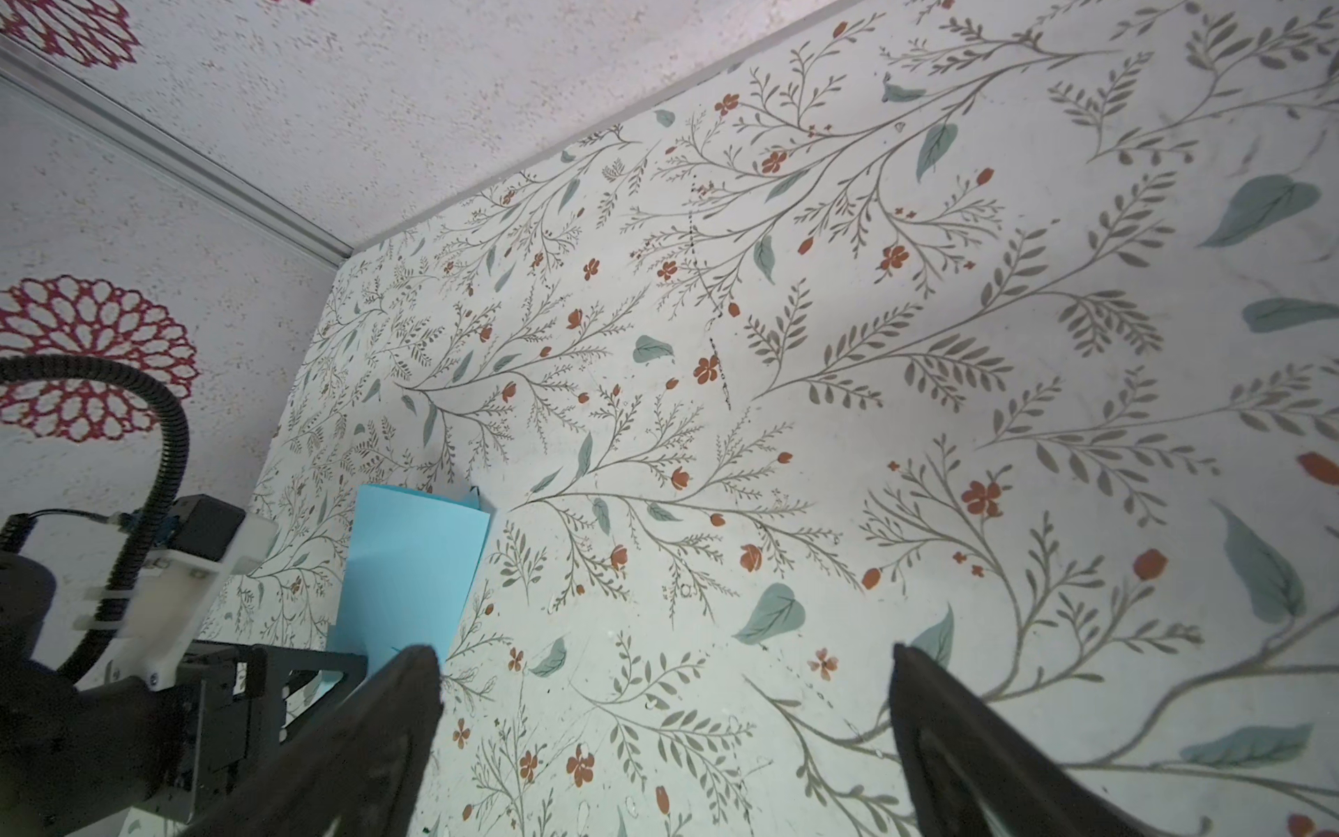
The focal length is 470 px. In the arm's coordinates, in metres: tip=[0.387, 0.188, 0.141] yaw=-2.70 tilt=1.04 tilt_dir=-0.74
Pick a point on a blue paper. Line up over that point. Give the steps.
Blue paper: pixel (415, 545)
Where the gripper would land: (832, 663)
Error right in the picture ≈ -0.265 m
Error up in the picture ≈ 0.070 m
Picture right, in the arm's axes = (cos(yaw), sin(yaw)) = (cos(-2.70), sin(-2.70)) = (-0.904, -0.427)
Picture up, in the arm's axes = (-sin(yaw), cos(yaw)) = (0.427, -0.904)
Move = error right × picture right + error up × picture up = -0.265 × (-0.904, -0.427) + 0.070 × (0.427, -0.904) = (0.269, 0.050) m
Goal = tip + move = (0.387, 0.188) + (0.269, 0.050) = (0.656, 0.238) m
Length of the move = √(0.269² + 0.050²) = 0.274 m
Lined up before the move (within 0.02 m)? 0.274 ≥ 0.02, so no
